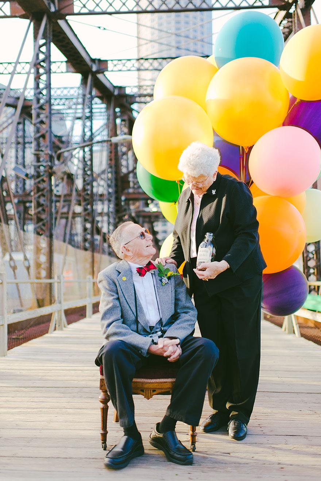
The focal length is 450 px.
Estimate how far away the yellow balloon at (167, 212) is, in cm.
434.0
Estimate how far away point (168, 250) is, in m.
3.965
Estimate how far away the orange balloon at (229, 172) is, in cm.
363.9
